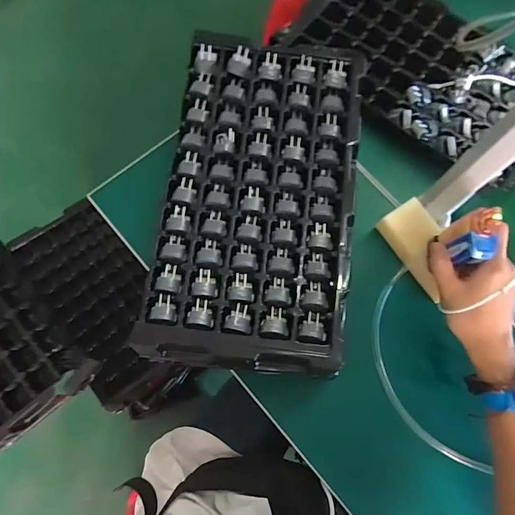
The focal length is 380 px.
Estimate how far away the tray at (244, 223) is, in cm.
40.4
